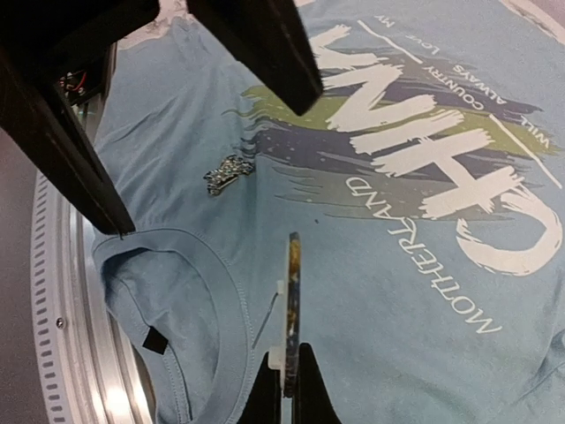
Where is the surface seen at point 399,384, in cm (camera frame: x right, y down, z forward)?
(7.8, 11.0, 15.9)

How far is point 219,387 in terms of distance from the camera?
0.171m

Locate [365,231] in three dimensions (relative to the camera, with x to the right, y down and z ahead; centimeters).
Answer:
(6.4, 1.5, 20.7)

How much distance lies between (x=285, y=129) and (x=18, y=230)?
13.37 inches

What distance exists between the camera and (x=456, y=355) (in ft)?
0.523

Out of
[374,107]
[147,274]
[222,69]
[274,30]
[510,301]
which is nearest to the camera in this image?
[274,30]

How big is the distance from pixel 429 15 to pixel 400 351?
39.1 cm

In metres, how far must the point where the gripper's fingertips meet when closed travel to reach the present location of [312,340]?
0.095

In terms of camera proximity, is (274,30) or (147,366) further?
(147,366)

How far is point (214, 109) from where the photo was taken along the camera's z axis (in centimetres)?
28.1

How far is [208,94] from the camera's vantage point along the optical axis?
0.960 feet

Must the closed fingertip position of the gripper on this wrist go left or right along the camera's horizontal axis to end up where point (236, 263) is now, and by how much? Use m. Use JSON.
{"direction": "left", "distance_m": 0.029}

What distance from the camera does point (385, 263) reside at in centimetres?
19.6

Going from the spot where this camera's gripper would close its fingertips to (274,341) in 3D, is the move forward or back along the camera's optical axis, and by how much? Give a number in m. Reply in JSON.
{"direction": "forward", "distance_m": 0.089}

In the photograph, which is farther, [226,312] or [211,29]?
[226,312]

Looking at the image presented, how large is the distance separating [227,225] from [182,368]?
109mm

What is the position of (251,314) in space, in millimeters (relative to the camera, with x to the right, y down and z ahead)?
(-16, 69, 192)

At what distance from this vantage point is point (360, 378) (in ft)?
0.545

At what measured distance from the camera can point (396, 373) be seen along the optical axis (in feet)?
0.535

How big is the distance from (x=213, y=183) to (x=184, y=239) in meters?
0.052

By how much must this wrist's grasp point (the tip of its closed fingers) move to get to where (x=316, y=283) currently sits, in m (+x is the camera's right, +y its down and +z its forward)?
(0.026, -0.003, 0.104)

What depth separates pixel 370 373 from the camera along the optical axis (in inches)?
6.55

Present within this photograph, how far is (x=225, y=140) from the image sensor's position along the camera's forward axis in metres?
0.262

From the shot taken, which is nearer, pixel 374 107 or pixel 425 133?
pixel 425 133

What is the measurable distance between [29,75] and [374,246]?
20.9cm

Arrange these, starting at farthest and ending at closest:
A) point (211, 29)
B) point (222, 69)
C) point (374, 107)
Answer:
1. point (222, 69)
2. point (374, 107)
3. point (211, 29)

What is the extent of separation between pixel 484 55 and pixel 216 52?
0.318 meters
